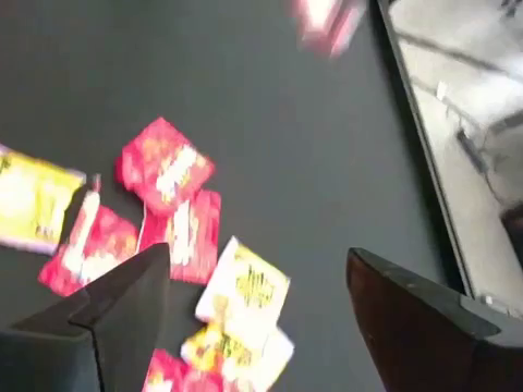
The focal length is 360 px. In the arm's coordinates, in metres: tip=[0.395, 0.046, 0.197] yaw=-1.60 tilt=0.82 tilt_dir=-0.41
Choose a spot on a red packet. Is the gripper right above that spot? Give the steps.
Red packet: at (186, 229)
Going straight down, the gripper lands at: (149, 309)
Gap right in the picture ≈ 0.025 m
Gap up in the picture ≈ 0.068 m
Picture right, in the arm's axes = (cos(yaw), sin(yaw)) = (cos(-1.60), sin(-1.60)) = (-0.029, -1.000)
Picture up, in the arm's axes = (-sin(yaw), cos(yaw)) = (1.000, -0.029)
Move = gap right · picture right + gap up · picture up = 0.025 · (-0.029, -1.000) + 0.068 · (1.000, -0.029) = (0.067, -0.027) m
New position = tip + move = (0.395, 0.046) + (0.067, -0.027) = (0.462, 0.019) m
Length of the move = √(0.067² + (-0.027)²) = 0.072 m
Lined up (within 0.02 m)? 0.072 ≥ 0.02, so no
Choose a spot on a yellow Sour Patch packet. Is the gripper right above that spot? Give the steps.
Yellow Sour Patch packet: at (20, 190)
Going straight down, the gripper lands at: (149, 309)
Gap right in the picture ≈ -0.105 m
Gap up in the picture ≈ 0.077 m
Picture right, in the arm's axes = (cos(yaw), sin(yaw)) = (cos(-1.60), sin(-1.60)) = (-0.029, -1.000)
Picture up, in the arm's axes = (-sin(yaw), cos(yaw)) = (1.000, -0.029)
Move = gap right · picture right + gap up · picture up = -0.105 · (-0.029, -1.000) + 0.077 · (1.000, -0.029) = (0.080, 0.103) m
New position = tip + move = (0.395, 0.046) + (0.080, 0.103) = (0.475, 0.149) m
Length of the move = √(0.080² + 0.103²) = 0.130 m
Lined up (within 0.02 m)? 0.130 ≥ 0.02, so no
